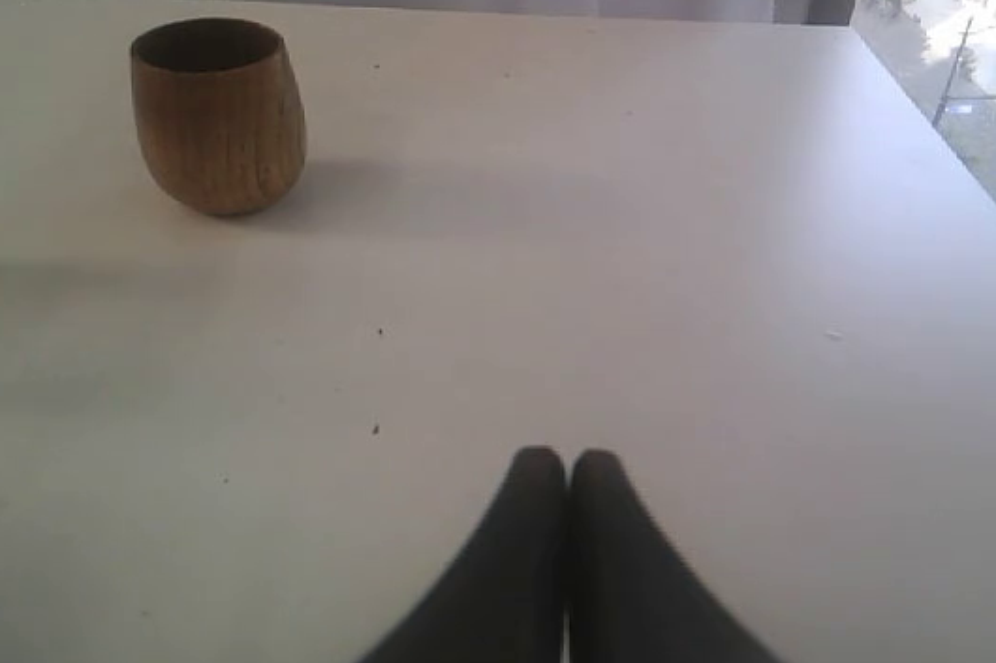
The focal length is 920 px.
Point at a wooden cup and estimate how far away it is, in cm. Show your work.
Pixel: (218, 115)
Edges: (203, 19), (235, 214)
Apparent size = sqrt((235 - 203)^2 + (214 - 19)^2) = 198 px
Actual size: about 9.7 cm
Distance from the camera = focal length * actual size / apparent size = 920 * 9.7 / 198 = 45.1 cm
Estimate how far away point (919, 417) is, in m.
0.37
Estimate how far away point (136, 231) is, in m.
0.45
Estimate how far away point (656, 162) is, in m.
0.54
